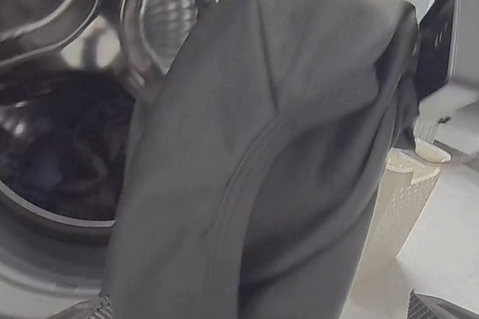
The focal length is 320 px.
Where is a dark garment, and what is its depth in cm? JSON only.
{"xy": [268, 131], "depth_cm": 12.3}
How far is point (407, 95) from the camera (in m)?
0.141
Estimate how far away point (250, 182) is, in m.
0.124
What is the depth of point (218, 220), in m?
0.125
